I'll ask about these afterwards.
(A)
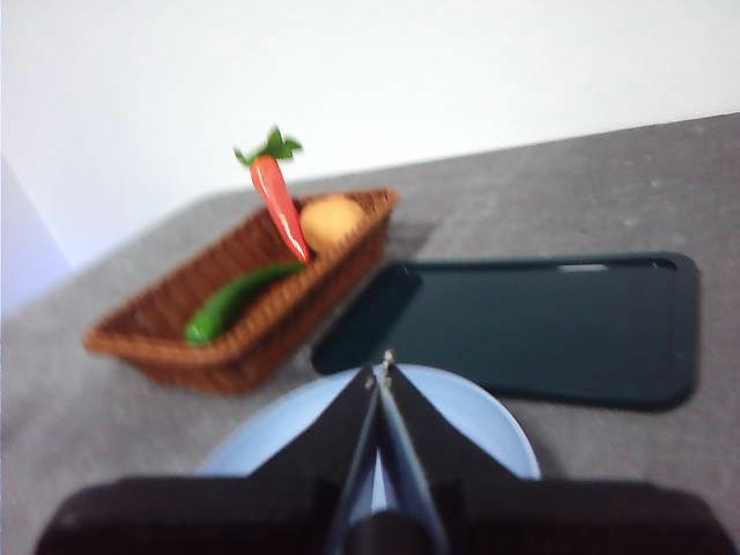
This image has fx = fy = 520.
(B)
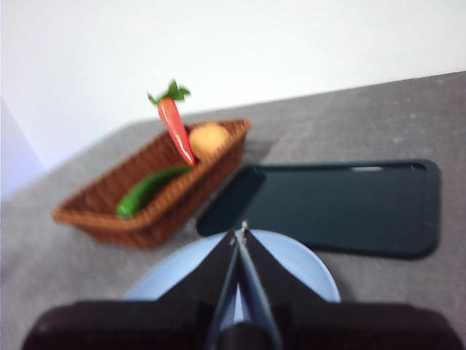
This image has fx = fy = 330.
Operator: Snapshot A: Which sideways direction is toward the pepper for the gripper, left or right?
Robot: left
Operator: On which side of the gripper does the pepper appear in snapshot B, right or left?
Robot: left
